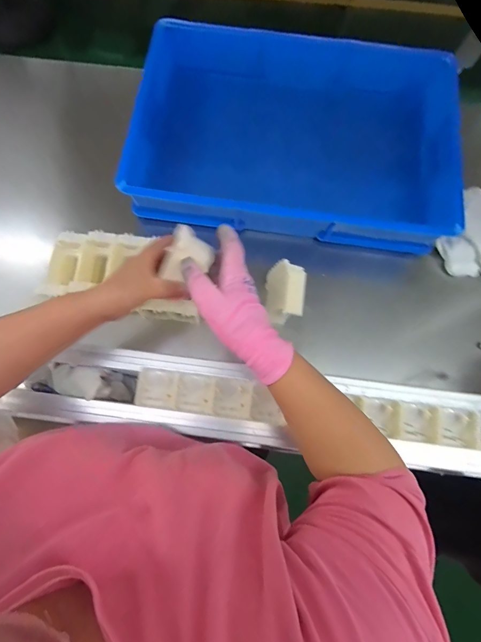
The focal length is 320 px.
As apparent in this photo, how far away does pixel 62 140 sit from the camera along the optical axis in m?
1.26

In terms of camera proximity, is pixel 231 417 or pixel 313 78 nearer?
pixel 231 417

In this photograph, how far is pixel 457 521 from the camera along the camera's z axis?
2.453ft

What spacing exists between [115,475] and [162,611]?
125 mm

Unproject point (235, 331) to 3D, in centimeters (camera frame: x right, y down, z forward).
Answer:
(-0.5, 1.1, 30.9)

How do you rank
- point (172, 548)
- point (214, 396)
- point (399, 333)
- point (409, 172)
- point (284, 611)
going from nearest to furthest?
1. point (284, 611)
2. point (172, 548)
3. point (214, 396)
4. point (409, 172)
5. point (399, 333)

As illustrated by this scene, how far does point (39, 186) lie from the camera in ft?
4.53

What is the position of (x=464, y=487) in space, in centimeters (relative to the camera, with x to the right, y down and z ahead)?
(52.0, 39.0, 76.0)

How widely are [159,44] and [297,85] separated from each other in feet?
0.95

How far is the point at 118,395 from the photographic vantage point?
1.536ft

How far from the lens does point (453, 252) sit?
0.63 meters

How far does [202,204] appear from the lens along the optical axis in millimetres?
576

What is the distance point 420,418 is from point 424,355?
520 millimetres

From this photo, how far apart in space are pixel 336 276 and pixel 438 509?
1.994ft

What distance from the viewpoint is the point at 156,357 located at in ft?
1.46

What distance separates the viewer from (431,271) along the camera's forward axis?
2.252 feet

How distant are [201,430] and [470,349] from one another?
73.4cm

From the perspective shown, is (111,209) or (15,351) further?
(111,209)

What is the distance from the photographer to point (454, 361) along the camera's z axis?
2.776ft

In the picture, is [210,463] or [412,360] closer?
[210,463]

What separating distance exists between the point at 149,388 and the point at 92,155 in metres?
1.36

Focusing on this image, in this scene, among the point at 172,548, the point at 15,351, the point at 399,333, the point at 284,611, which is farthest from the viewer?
the point at 399,333

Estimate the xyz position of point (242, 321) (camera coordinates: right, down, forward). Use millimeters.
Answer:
(1, 1, 310)
